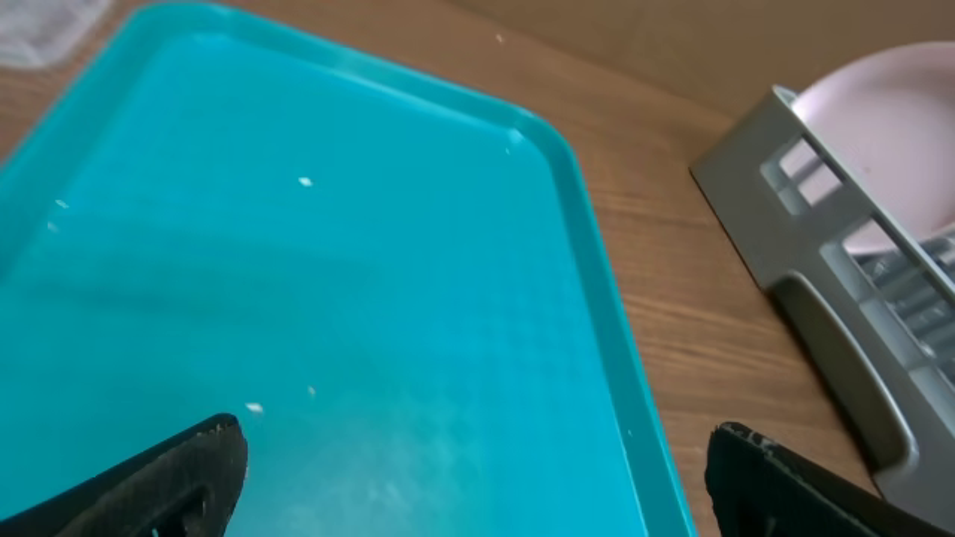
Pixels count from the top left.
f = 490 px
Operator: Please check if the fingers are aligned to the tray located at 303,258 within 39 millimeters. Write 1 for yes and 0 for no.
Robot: 0
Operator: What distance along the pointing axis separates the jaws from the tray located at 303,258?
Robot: 0.146 meters.
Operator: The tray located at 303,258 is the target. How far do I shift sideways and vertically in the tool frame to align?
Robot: Left by 0.087 meters / down by 0.028 meters.
